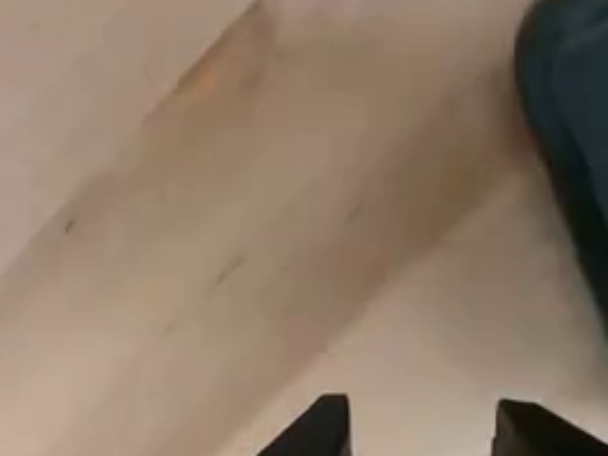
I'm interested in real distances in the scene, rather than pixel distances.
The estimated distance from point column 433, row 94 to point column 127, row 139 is 50 mm.
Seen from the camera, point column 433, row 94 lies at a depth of 129 mm.
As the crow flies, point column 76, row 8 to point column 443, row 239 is 70 mm.
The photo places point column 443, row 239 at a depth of 136 mm.
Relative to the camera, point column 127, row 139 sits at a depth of 124 mm.
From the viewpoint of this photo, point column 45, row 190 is 124 mm away.
